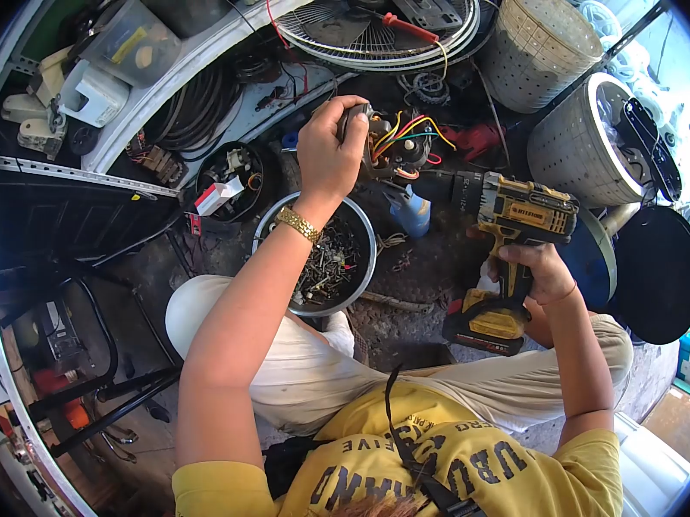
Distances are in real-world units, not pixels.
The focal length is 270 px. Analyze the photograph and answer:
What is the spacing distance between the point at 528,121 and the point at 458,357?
721 mm

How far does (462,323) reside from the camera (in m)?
0.309

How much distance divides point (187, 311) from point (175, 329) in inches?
1.30

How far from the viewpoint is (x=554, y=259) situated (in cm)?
22.6

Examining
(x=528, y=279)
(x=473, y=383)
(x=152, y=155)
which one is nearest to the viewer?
(x=528, y=279)

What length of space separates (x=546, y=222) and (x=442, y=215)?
1.511 ft

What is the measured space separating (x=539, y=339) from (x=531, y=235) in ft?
1.049

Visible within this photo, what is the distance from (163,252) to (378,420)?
2.959 ft

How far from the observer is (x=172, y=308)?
281 millimetres

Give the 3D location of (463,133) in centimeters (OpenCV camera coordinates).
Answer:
(30.9, -32.8, 59.2)

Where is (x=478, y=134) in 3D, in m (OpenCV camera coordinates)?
(0.349, -0.324, 0.579)

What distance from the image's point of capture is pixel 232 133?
658 mm

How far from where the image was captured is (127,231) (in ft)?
2.334

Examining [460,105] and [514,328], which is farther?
[460,105]

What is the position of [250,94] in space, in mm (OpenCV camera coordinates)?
(-281, -490, 648)

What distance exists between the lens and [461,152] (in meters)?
0.600

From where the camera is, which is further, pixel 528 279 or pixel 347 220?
pixel 347 220

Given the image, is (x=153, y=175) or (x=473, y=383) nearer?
(x=473, y=383)

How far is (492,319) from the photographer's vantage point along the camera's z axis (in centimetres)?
28.7

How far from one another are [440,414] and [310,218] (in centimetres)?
29.4

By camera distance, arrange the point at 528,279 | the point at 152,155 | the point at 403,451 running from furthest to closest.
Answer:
the point at 152,155, the point at 528,279, the point at 403,451

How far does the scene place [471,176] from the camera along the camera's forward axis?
25.2cm

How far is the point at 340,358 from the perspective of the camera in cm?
39.5
